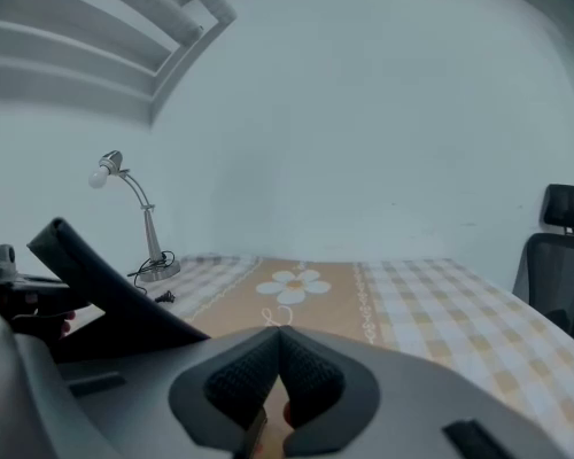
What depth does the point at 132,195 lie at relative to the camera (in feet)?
2.018

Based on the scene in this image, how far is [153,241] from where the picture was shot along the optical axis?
1.648 ft

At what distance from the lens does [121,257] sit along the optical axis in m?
0.543

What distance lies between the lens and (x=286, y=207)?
0.565 meters

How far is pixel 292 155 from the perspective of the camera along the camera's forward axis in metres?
0.535

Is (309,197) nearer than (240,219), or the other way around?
(309,197)

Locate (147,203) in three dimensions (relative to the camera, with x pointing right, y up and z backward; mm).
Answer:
(-468, 94, -481)

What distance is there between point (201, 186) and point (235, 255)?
0.312 metres

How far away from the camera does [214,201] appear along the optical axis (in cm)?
63.4

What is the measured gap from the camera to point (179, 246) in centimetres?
71.8

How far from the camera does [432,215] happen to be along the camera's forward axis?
0.450m

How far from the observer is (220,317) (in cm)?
28.5

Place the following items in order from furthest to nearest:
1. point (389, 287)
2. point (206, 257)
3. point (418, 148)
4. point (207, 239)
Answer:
1. point (207, 239)
2. point (206, 257)
3. point (418, 148)
4. point (389, 287)

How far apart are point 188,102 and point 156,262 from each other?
68.6cm

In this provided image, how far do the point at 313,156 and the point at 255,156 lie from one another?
19.9 centimetres

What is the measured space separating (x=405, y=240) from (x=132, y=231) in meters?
1.063

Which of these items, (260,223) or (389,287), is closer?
(389,287)

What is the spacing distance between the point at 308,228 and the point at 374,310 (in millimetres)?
332

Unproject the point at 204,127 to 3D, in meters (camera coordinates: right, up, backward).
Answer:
(-0.323, 0.414, -0.601)

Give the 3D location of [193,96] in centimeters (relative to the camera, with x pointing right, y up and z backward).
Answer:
(-39.7, 58.7, -59.6)

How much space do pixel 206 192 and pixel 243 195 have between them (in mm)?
175

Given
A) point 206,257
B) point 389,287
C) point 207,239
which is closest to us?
point 389,287

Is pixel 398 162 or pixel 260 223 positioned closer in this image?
pixel 398 162
